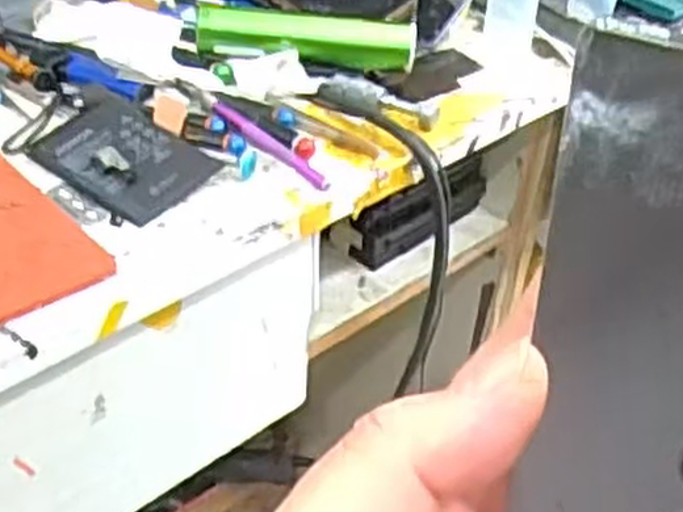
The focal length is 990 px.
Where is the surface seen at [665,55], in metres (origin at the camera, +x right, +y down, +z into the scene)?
(0.063, -0.039, 0.193)

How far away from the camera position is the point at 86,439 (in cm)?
54.7

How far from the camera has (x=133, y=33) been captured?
2.252 feet

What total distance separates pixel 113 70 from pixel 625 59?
50.1 cm

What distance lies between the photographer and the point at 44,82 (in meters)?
0.642

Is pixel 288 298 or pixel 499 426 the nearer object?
pixel 499 426

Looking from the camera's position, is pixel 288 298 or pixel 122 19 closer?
pixel 288 298

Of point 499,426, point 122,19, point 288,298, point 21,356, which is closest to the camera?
point 499,426

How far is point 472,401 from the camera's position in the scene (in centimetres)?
16.9

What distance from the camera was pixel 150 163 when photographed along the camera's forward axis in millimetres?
569

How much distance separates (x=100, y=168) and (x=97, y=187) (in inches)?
0.60

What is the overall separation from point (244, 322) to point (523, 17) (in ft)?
1.007

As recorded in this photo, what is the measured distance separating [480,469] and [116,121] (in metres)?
0.474

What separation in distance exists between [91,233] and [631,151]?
388mm

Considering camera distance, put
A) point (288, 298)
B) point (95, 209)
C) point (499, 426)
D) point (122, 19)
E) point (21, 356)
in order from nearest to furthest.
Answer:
point (499, 426) < point (21, 356) < point (95, 209) < point (288, 298) < point (122, 19)

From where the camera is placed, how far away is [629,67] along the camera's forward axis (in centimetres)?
19.3

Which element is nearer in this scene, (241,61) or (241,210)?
(241,210)

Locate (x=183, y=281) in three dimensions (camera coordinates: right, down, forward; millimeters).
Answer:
(-83, 14, 519)

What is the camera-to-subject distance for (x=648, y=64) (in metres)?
0.193

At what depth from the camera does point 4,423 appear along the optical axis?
0.494m

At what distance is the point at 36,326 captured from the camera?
1.557ft

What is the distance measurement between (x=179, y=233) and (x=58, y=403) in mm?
110

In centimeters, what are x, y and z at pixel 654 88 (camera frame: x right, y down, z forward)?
(6.1, -3.3, 19.3)
